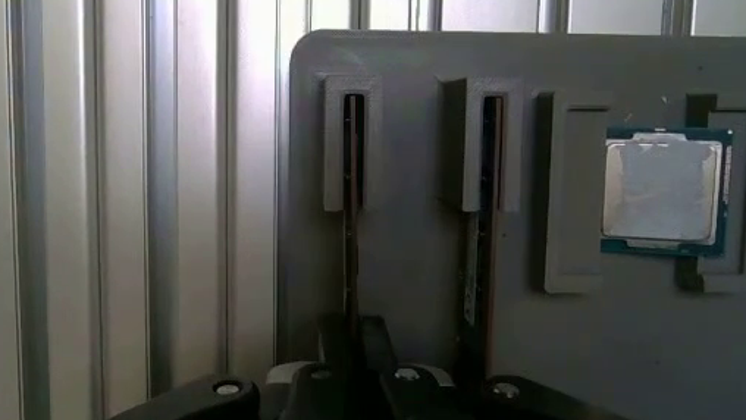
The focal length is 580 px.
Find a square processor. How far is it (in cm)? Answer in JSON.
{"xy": [665, 204], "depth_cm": 16.4}
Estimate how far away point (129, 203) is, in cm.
17.5
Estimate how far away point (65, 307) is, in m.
0.177
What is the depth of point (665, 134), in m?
0.163
